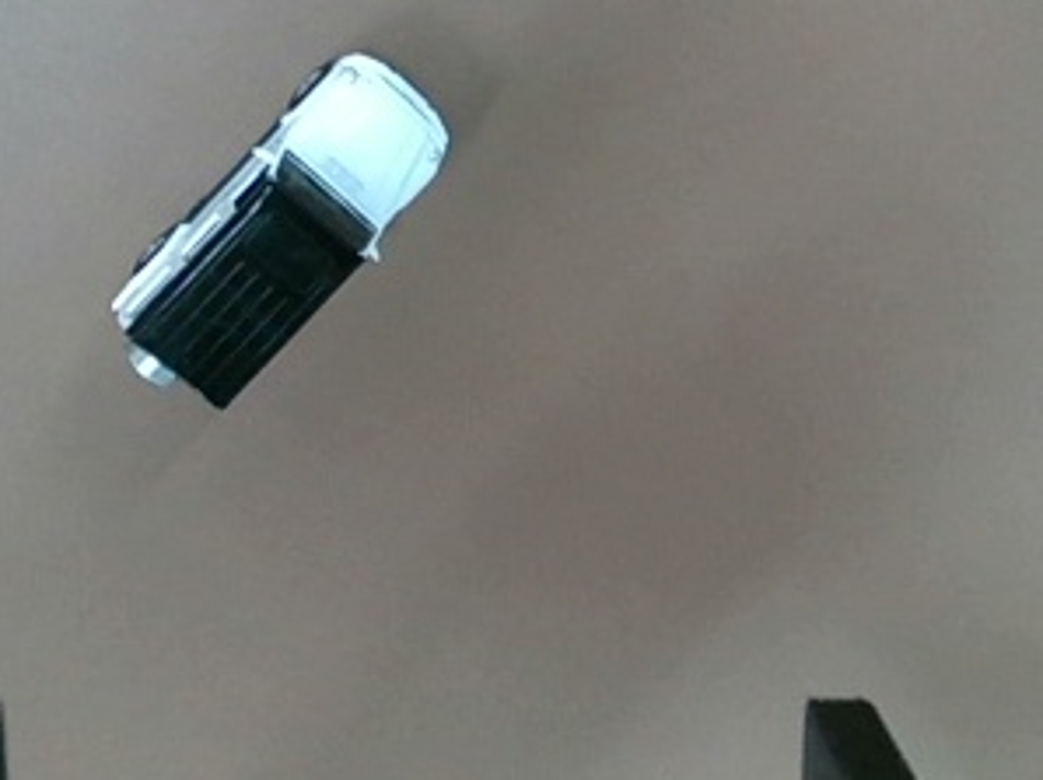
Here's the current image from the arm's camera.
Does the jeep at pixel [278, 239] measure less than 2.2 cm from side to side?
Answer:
No
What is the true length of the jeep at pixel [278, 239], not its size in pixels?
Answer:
13.4 cm
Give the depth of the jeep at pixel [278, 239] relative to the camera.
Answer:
44.4 cm
